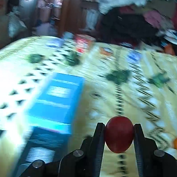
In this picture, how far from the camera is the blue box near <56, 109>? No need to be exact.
Approximately 239 mm.
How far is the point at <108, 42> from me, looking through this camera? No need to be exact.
Approximately 1455 mm.
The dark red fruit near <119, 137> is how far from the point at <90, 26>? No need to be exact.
Approximately 1921 mm.
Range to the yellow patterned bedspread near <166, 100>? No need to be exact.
Approximately 553 mm.
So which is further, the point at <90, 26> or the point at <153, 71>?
The point at <90, 26>.
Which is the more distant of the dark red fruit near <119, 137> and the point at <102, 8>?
The point at <102, 8>.
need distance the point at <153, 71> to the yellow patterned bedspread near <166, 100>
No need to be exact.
Approximately 343 mm.
